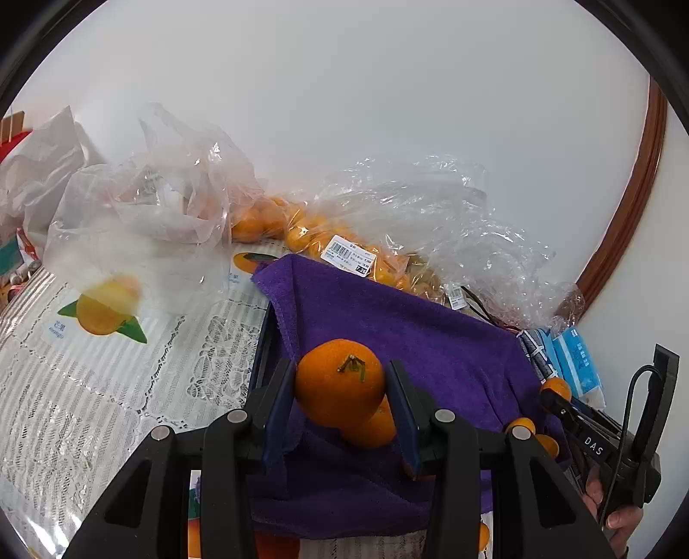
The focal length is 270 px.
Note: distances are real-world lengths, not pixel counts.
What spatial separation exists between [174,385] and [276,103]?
350mm

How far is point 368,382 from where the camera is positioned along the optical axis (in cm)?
10.5

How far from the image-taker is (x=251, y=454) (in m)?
0.064

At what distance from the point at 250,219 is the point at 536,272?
1.868ft

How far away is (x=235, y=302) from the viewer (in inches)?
8.51

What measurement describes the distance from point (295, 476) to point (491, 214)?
46.2cm

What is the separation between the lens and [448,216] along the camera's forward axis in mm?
368

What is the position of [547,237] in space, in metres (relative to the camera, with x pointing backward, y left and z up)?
(-0.422, -0.438, 0.129)

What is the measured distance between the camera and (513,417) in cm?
22.9

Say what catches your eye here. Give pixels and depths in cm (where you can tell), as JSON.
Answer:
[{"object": "purple cloth", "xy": [405, 331], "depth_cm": 27.2}, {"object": "lace tablecloth", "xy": [86, 387]}]

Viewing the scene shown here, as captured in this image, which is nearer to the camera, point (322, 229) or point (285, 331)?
point (285, 331)

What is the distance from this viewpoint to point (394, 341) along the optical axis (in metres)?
0.257

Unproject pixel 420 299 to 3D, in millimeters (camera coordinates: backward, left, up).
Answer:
(-278, -87, -2)

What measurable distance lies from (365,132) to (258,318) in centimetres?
28.6

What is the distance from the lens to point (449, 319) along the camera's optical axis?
29.0 centimetres

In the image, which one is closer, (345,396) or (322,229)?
(345,396)

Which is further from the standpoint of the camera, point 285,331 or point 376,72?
point 376,72

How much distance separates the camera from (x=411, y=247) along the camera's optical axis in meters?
0.358
